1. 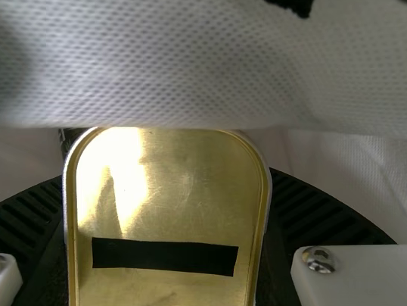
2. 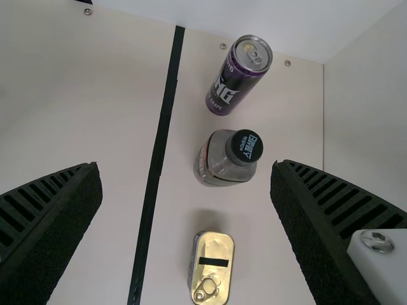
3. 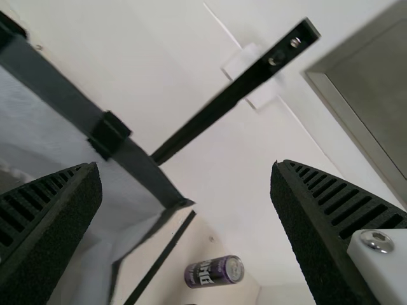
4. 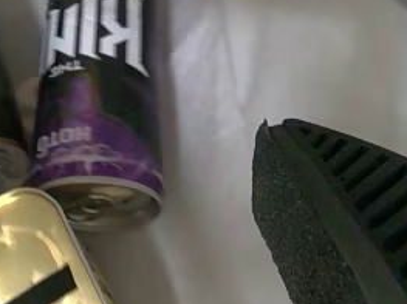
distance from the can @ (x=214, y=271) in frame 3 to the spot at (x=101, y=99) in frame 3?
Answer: 51.4 cm.
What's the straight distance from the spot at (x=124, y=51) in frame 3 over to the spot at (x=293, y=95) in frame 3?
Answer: 39.0 cm.
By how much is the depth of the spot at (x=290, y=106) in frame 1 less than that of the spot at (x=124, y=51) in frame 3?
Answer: 47.6 cm.
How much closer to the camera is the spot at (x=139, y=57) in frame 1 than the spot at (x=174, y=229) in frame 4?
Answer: 21.6 cm.
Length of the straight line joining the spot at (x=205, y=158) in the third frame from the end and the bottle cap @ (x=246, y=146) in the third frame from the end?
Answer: 6.6 cm.
